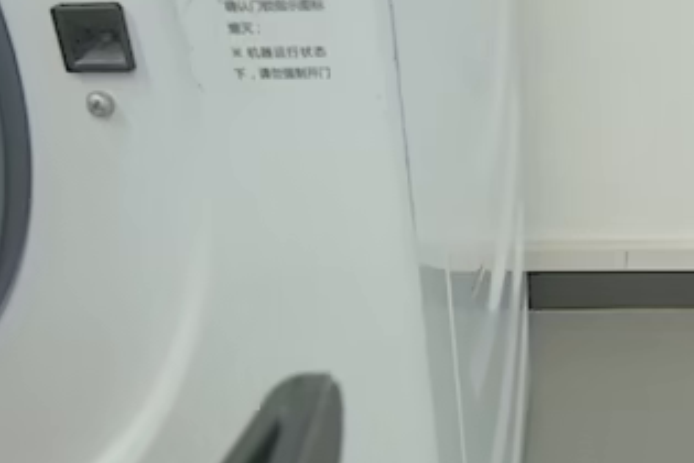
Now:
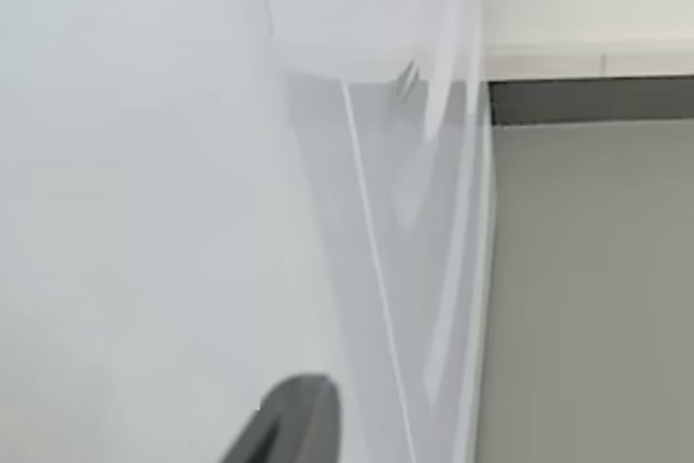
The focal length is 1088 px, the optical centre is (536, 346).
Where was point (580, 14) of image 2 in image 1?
[609, 218]
